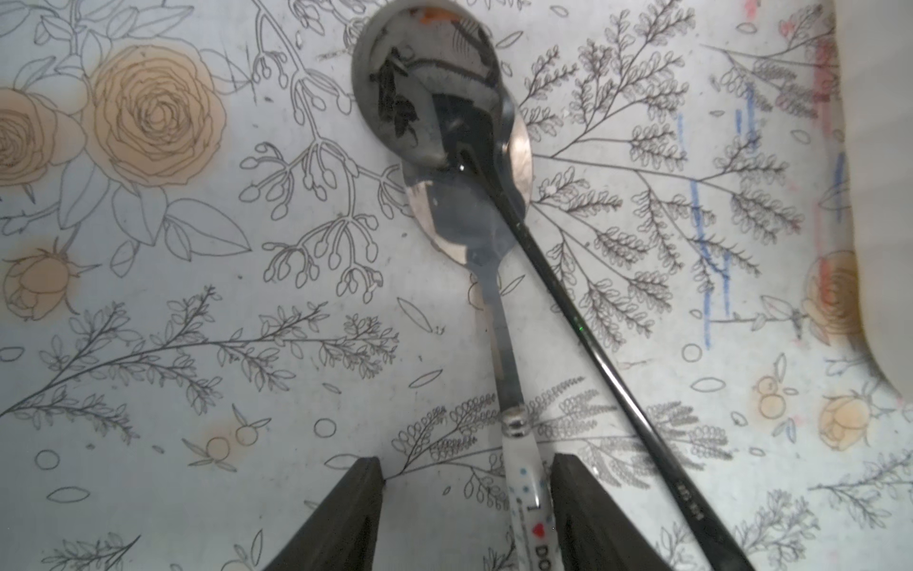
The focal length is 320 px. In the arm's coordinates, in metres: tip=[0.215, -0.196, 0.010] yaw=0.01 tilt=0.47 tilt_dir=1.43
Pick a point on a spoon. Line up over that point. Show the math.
Spoon: at (401, 72)
Spot straight below the gripper: (461, 461)
Error right in the image: about -0.017 m
Error up in the image: about 0.106 m
Image right, in the arm's axes = (cos(yaw), sin(yaw)) = (cos(0.01), sin(0.01)) = (1.000, 0.010)
Image up, in the arm's axes = (-sin(yaw), cos(yaw)) = (-0.010, 1.000)
Move = error right * image right + error up * image up = -0.017 * (1.000, 0.010) + 0.106 * (-0.010, 1.000) = (-0.018, 0.106) m
New position = tip + move = (0.215, -0.196) + (-0.018, 0.106) = (0.197, -0.090) m
Distance to move = sqrt((-0.018)^2 + 0.106^2) = 0.108 m
Lined up before moving (within 0.02 m)? 0.108 >= 0.02, so no
